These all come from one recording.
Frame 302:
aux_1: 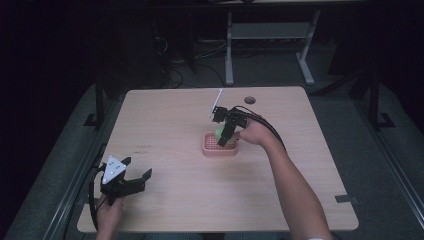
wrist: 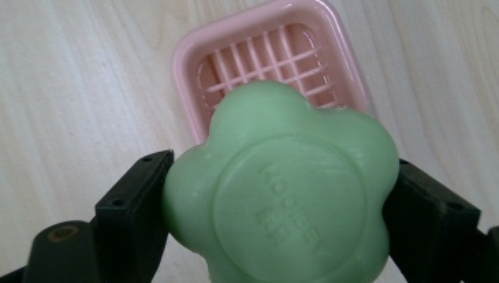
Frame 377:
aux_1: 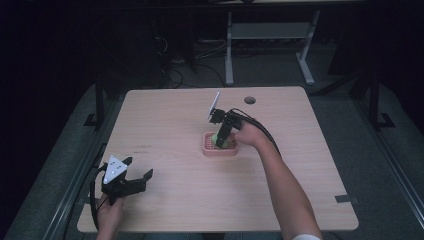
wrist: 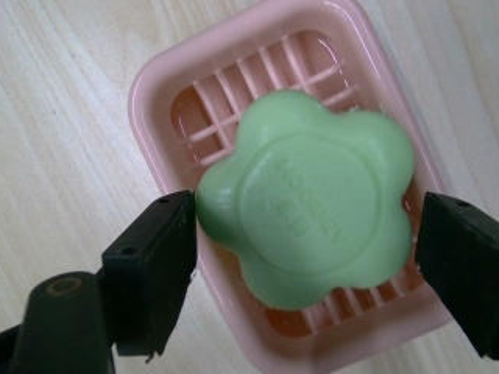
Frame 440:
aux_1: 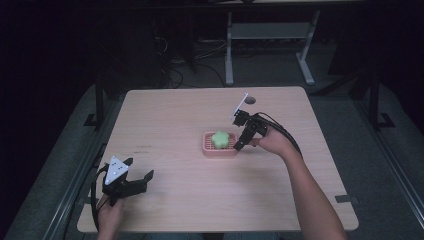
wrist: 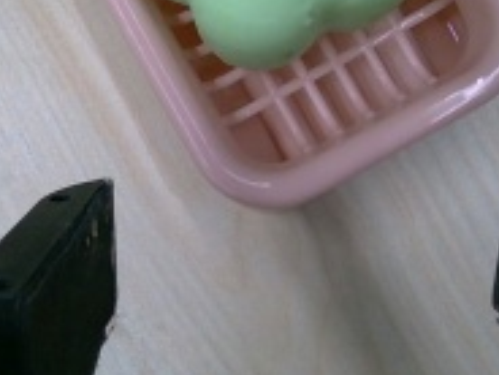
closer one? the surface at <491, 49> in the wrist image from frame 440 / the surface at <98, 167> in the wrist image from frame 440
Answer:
surface at <491, 49> in the wrist image from frame 440
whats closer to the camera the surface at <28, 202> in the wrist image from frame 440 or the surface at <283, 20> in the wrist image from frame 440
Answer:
surface at <283, 20> in the wrist image from frame 440
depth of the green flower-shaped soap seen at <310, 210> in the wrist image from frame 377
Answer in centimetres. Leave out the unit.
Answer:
9.2
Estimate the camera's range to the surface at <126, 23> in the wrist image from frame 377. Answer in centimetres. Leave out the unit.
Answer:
14.7
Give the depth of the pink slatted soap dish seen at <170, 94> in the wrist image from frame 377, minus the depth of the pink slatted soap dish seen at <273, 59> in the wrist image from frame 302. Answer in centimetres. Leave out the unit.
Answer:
-4.1
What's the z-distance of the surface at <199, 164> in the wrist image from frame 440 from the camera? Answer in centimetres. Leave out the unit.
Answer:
13.7
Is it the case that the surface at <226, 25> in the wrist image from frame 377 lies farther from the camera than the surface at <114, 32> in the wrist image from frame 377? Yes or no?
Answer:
no
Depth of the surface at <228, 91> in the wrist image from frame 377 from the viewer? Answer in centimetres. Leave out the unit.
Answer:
12.8
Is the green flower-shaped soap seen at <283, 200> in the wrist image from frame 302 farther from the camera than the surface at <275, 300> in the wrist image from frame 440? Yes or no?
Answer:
no
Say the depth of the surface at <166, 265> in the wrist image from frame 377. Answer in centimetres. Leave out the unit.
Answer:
7.5
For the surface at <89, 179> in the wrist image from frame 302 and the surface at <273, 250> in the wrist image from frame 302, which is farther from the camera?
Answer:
surface at <89, 179> in the wrist image from frame 302
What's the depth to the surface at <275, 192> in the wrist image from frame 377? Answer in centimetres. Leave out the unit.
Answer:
9.2
